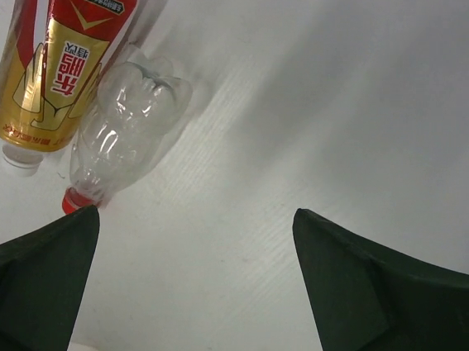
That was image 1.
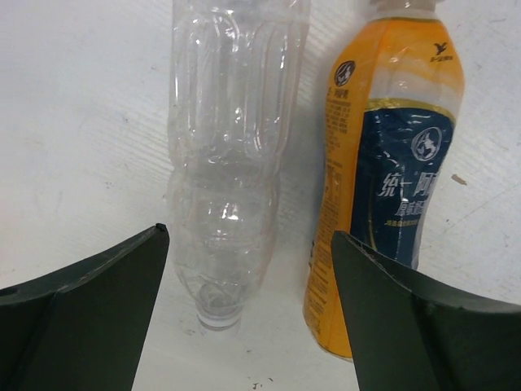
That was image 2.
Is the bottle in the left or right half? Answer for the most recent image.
Right.
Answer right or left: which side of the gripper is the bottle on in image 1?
Left.
